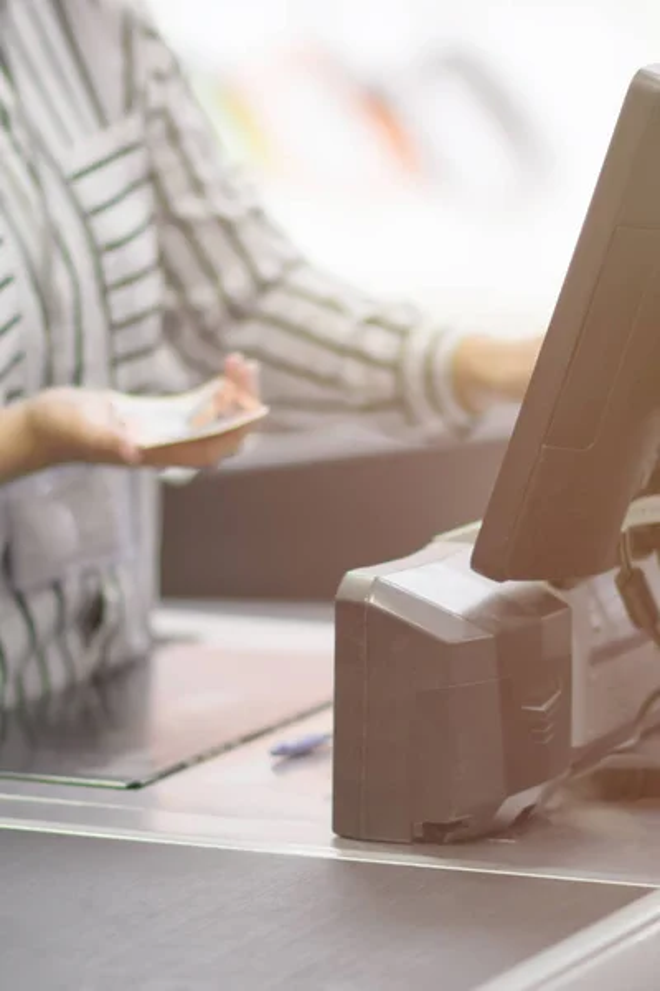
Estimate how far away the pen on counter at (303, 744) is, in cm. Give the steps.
Edge pixels: (270, 754), (330, 738)
Real span ≈ 3.9 cm
Apparent span = √((330 - 270)² + (754 - 738)²) = 62 px
Focal length ≈ 3500 px
Depth = focal length · real span / apparent span = 3500 · 3.9 / 62 = 220.2 cm
